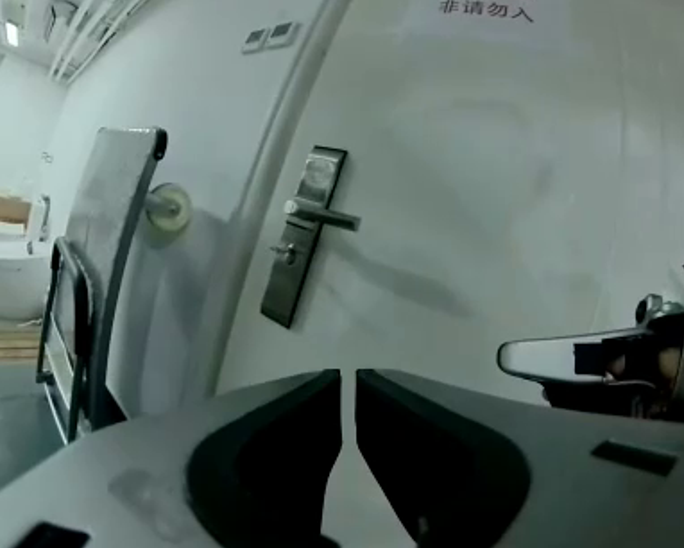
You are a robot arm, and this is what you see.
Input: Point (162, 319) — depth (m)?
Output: I'd say 0.716 m.
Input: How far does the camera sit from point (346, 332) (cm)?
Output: Approximately 43.5 cm.
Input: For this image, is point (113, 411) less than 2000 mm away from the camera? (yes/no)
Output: yes
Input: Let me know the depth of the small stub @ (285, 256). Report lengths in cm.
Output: It's about 47.2 cm away.
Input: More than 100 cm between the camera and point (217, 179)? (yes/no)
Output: no
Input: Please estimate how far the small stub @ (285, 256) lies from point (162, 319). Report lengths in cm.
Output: Close to 52.3 cm.
